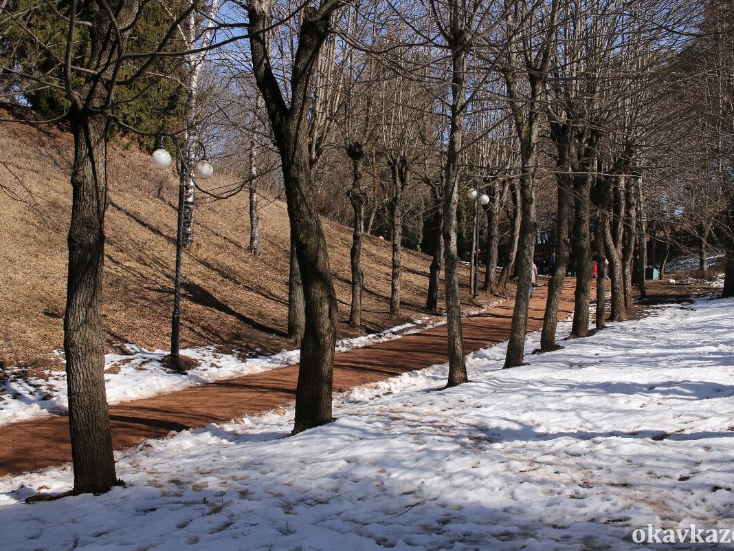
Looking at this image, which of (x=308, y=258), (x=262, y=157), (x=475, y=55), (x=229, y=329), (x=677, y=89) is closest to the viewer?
(x=308, y=258)

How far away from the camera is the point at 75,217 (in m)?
4.98

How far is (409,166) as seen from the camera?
71.2 ft

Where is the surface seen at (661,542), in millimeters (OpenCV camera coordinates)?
(1734, 1570, 3627)

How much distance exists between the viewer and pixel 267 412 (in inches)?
370

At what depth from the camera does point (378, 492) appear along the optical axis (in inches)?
189

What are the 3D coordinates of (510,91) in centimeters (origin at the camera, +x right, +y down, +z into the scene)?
(243, -311, 1040)

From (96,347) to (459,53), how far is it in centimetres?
583

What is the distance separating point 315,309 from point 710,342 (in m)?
9.46

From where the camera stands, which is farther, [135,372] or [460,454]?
[135,372]

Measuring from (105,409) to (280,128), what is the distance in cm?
333

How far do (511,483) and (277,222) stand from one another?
28619mm

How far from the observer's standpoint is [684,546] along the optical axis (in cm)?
354

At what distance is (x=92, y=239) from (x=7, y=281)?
438 inches

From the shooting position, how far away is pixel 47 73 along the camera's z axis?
5.82 m

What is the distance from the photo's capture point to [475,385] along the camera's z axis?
9288mm

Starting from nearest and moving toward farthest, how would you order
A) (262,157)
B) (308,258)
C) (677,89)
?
(308,258), (677,89), (262,157)

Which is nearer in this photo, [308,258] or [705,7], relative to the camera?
[308,258]

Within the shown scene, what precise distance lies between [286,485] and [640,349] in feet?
30.8

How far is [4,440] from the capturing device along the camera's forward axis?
7.72m

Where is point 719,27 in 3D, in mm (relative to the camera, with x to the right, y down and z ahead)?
(6581, -4635, 11502)

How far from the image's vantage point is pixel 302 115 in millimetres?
6633

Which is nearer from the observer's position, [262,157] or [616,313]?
[616,313]
